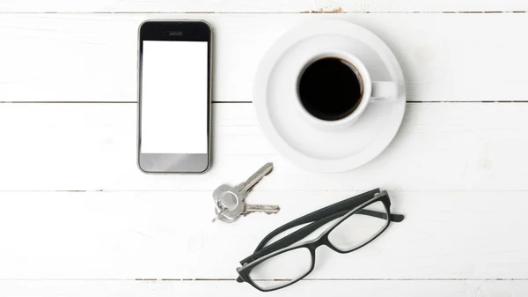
the smartphone overall length: 122 mm
true-size winner the white coffee cup vs the eyeglass black frame: The eyeglass black frame
the white saucer measured width: 118 mm
measured depth of the eyeglasses: 523 mm
